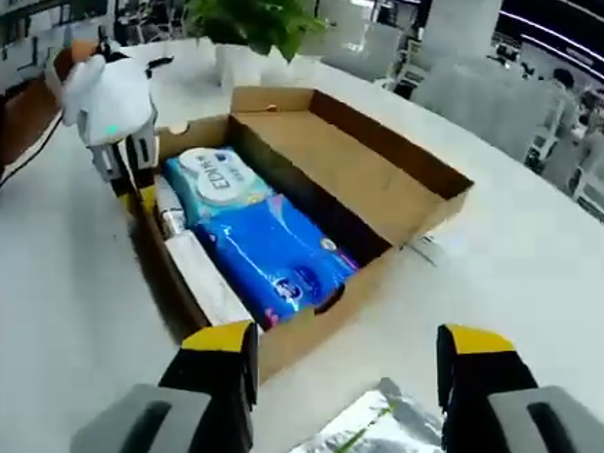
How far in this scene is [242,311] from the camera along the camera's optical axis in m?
0.192

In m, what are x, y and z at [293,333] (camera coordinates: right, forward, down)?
(-0.007, 0.184, 0.071)

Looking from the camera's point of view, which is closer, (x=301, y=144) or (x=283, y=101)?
(x=301, y=144)

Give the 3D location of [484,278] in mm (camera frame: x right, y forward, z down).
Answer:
(240, 331, 76)

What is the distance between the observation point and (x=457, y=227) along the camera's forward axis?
40.3 centimetres

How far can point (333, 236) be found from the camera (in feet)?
0.909

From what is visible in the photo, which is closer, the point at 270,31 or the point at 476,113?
the point at 270,31

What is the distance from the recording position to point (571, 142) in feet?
5.120

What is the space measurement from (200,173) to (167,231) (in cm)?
7.4

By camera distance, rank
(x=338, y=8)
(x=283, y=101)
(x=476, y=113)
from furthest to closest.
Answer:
(x=338, y=8) → (x=476, y=113) → (x=283, y=101)

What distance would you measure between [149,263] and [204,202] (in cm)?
9.8

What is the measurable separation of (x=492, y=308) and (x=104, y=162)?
1.577ft

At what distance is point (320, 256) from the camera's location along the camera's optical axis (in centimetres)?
24.8

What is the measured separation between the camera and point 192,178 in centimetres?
30.9

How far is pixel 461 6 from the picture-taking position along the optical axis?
3171 millimetres

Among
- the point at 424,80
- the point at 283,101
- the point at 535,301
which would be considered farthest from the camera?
the point at 424,80

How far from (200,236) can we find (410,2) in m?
5.704

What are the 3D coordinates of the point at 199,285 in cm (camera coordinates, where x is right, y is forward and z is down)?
(-7.5, 20.2, 4.4)

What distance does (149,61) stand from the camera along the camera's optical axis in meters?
0.960

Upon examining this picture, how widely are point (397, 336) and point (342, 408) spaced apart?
0.094 metres

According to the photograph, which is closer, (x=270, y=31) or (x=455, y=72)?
(x=270, y=31)

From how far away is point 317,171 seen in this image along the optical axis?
11.68 inches

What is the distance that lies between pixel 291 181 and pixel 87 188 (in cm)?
32.9
